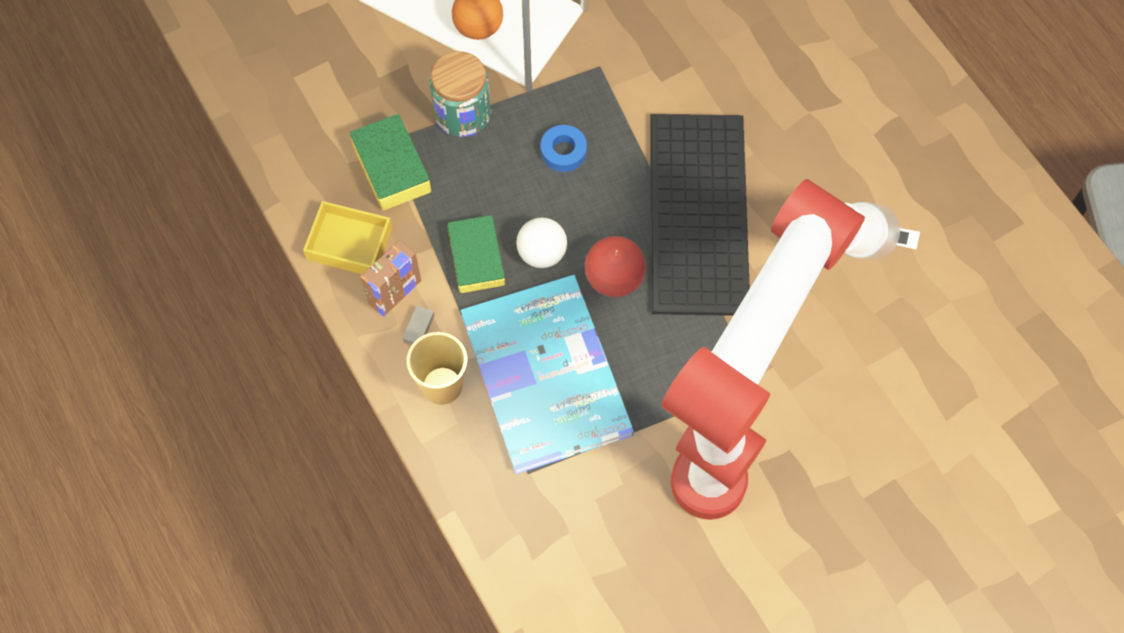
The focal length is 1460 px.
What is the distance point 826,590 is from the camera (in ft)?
5.877

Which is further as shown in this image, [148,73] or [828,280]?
[148,73]

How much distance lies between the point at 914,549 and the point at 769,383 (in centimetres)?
27.6

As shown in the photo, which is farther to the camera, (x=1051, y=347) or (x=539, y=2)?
(x=539, y=2)

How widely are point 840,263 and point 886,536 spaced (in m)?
0.377

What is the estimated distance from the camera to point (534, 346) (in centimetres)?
189.6

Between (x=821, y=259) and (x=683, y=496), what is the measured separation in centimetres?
38.3

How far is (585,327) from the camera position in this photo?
1.907m

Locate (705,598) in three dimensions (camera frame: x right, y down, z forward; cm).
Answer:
(17.6, 34.5, 178.7)

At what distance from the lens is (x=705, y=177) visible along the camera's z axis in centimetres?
199.7

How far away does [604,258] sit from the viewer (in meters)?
1.885

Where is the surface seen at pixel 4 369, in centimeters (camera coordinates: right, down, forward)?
(-104.6, 9.9, 273.4)

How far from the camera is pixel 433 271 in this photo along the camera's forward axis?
1.958 m

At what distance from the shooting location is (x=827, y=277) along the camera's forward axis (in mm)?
1957

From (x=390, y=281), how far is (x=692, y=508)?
479 mm

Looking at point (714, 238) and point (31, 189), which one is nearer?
point (714, 238)

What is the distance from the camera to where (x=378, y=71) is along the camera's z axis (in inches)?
81.92
